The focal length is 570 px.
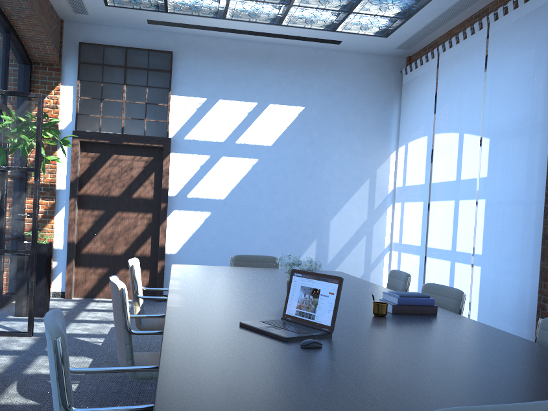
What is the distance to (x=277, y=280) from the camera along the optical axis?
16.2 feet

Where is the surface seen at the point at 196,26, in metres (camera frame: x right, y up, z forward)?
(-1.23, 2.82, 9.21)

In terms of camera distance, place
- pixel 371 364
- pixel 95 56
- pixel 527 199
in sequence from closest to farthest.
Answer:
1. pixel 371 364
2. pixel 527 199
3. pixel 95 56

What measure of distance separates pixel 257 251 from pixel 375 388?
6.98 metres

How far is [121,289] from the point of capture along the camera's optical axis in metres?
3.29

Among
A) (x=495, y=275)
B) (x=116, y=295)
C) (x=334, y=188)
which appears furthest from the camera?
(x=334, y=188)

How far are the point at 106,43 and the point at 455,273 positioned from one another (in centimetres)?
584

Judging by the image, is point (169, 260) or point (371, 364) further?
point (169, 260)

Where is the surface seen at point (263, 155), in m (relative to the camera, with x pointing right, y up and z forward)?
(-0.16, 0.77, 8.86)

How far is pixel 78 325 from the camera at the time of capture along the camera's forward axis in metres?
6.48

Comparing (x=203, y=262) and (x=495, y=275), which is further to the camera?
(x=203, y=262)

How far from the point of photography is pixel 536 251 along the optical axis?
17.8 feet

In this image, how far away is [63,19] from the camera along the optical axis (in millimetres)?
8317

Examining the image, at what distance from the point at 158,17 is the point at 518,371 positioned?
23.3ft

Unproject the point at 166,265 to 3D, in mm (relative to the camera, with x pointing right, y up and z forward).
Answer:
(-1608, -902, 8593)

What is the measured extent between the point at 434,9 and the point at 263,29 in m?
2.39

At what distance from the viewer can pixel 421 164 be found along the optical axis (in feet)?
26.9

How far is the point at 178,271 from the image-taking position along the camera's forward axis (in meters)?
5.24

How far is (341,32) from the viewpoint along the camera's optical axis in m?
8.24

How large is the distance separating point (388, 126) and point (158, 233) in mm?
3954

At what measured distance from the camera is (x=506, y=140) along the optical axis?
6.10 metres

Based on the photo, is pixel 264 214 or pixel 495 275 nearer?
pixel 495 275

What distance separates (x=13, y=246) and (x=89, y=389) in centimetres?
224
